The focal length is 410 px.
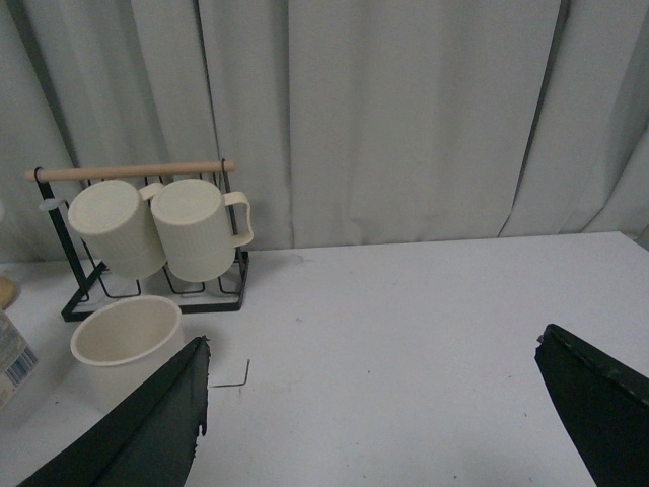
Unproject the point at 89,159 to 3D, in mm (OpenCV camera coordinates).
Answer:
(-324, -122, 552)

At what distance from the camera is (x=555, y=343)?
0.093 m

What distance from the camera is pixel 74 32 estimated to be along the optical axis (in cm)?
44.0

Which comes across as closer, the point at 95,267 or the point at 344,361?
the point at 344,361

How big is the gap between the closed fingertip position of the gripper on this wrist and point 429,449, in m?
0.311

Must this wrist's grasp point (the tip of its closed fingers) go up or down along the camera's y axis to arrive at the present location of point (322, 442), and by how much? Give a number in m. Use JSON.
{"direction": "down", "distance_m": 0.154}

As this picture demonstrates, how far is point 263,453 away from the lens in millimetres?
357

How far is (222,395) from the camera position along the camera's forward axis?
1.354 feet

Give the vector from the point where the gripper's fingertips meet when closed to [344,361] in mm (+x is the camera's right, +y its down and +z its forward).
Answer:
(14, 104, 350)

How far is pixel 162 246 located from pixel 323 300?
216 mm

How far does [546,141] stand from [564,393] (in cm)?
55.8

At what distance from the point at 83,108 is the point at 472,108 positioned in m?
0.500

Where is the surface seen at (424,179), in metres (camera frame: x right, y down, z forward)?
(0.145, -0.101, 0.590)

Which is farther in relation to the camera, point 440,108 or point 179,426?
point 440,108

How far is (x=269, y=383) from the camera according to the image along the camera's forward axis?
1.394 feet

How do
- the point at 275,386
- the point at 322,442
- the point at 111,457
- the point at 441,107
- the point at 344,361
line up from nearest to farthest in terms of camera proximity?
the point at 111,457, the point at 322,442, the point at 275,386, the point at 344,361, the point at 441,107

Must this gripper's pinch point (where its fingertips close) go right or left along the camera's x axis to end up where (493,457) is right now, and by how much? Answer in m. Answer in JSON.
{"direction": "right", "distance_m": 0.139}

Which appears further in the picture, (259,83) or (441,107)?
(441,107)

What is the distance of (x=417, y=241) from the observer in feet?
2.218

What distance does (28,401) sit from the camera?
1.347ft

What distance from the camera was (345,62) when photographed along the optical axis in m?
0.483

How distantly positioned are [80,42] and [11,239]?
349mm

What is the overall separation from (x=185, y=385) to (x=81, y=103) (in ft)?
1.795

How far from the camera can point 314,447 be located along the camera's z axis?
14.16 inches

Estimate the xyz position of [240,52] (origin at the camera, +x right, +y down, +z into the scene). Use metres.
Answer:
(-0.099, -0.230, 0.470)

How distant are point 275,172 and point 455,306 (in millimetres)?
306

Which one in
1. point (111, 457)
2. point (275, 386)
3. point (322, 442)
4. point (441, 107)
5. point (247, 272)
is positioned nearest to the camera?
point (111, 457)
